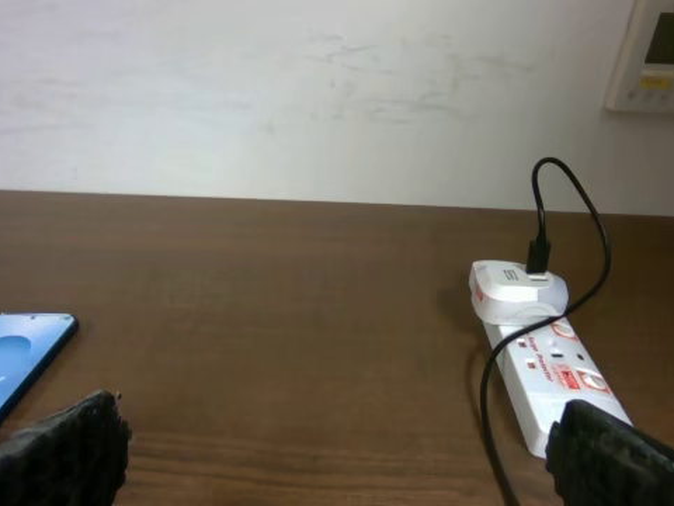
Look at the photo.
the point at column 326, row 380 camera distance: 342 millimetres
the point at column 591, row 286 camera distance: 475 millimetres
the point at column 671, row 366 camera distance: 368 millimetres
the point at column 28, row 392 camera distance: 319 millimetres
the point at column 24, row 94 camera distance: 578 millimetres
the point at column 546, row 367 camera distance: 323 millimetres
